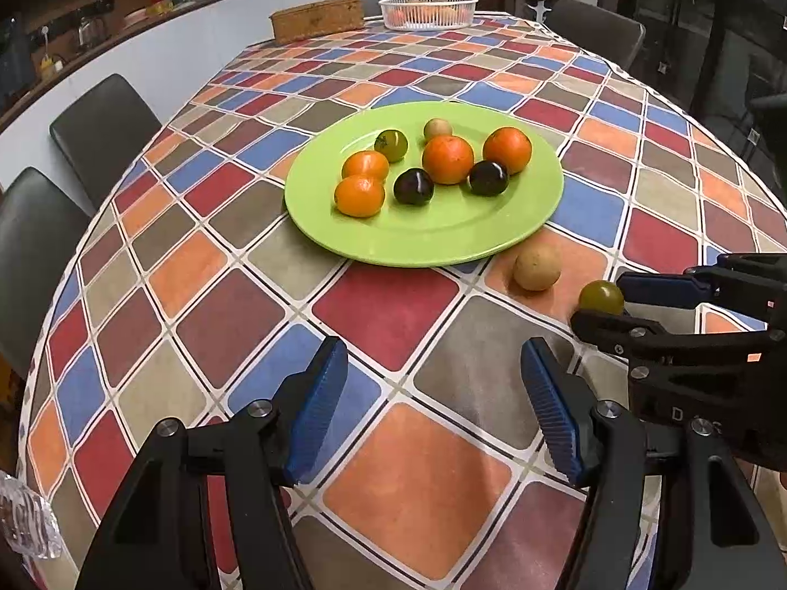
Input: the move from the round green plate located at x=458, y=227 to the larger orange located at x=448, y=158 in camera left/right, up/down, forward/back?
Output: 0.5 cm left / 5.3 cm up / 1.8 cm forward.
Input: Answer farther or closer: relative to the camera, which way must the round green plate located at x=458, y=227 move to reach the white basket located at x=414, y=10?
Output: Farther.
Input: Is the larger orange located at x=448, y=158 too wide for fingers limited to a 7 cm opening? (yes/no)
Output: No.
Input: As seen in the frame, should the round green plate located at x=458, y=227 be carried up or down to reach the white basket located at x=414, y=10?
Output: Up.
